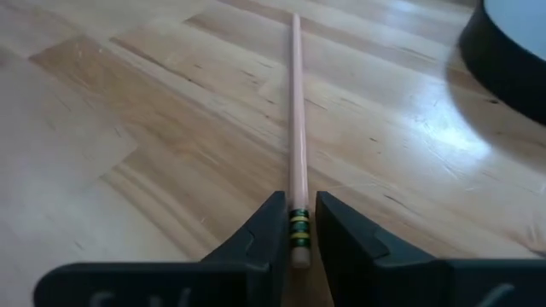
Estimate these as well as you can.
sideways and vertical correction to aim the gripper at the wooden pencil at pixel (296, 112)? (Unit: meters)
0.001 m left and 0.025 m up
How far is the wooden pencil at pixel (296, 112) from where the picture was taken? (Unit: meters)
0.144 m
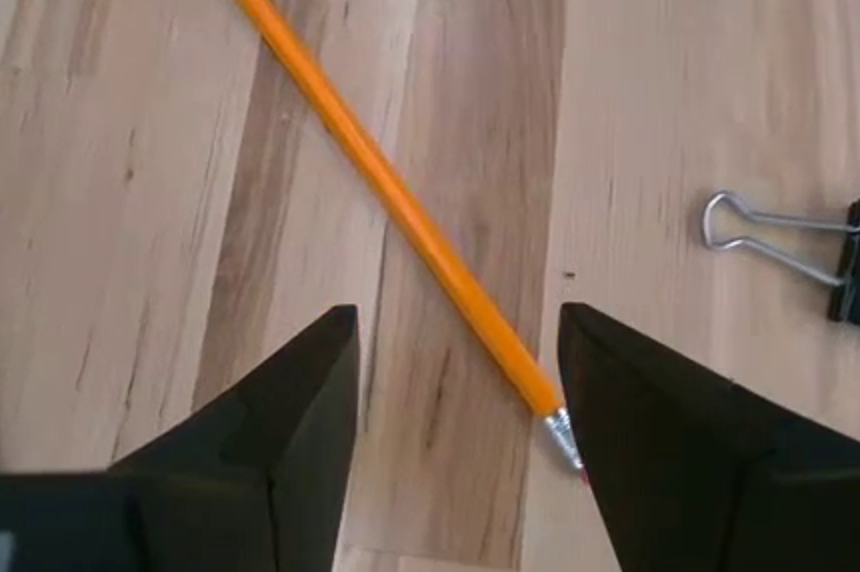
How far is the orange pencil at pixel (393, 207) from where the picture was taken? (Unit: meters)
0.173 m
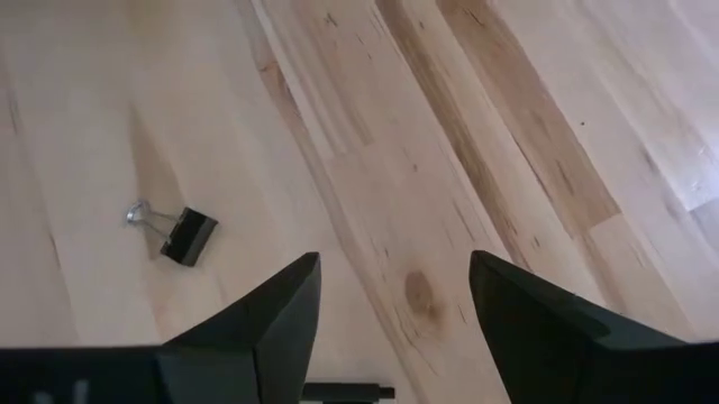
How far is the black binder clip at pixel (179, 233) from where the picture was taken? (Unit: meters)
0.221 m
